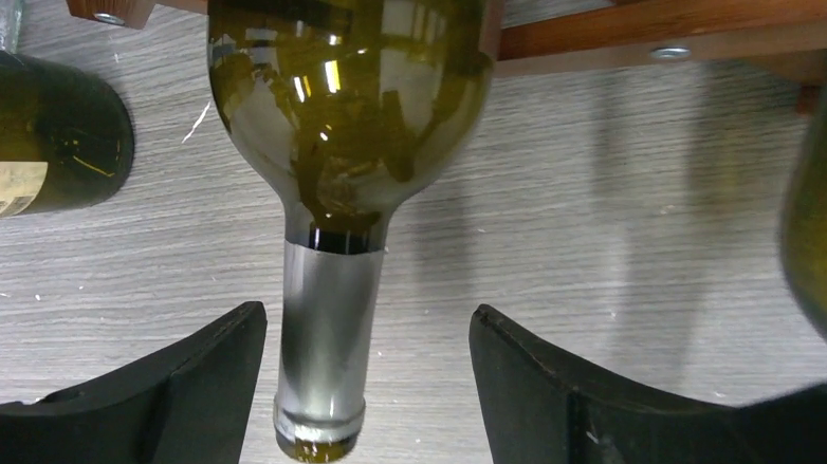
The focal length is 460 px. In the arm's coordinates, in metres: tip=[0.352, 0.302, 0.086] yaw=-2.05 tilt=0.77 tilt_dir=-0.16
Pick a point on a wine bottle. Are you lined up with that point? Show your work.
Wine bottle: pixel (31, 126)
Going straight down, the gripper lands at: (363, 314)
Gap right in the picture ≈ -0.145 m
Gap up in the picture ≈ 0.066 m
Picture right, in the arm's axes = (cos(yaw), sin(yaw)) = (cos(-2.05), sin(-2.05)) = (-0.461, -0.887)
Picture up, in the arm's axes = (-sin(yaw), cos(yaw)) = (0.887, -0.461)
Move = gap right * picture right + gap up * picture up = -0.145 * (-0.461, -0.887) + 0.066 * (0.887, -0.461) = (0.125, 0.098) m
New position = tip + move = (0.352, 0.302) + (0.125, 0.098) = (0.477, 0.400) m
Distance to move = sqrt(0.125^2 + 0.098^2) = 0.159 m
Lined up (within 0.02 m)? 0.159 >= 0.02, so no
